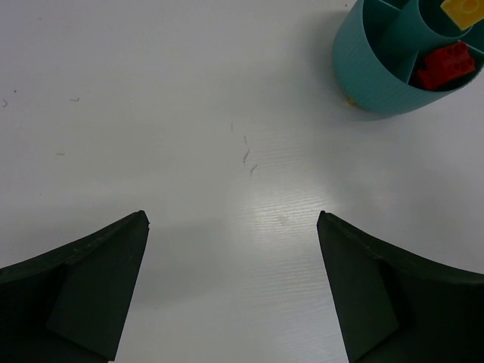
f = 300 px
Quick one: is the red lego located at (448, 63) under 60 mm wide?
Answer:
Yes.
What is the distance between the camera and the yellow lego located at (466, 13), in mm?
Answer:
The depth is 258 mm.
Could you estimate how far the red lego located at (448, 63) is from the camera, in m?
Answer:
That's 0.28 m.
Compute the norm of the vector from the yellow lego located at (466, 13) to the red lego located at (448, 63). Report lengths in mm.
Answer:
I get 43 mm.
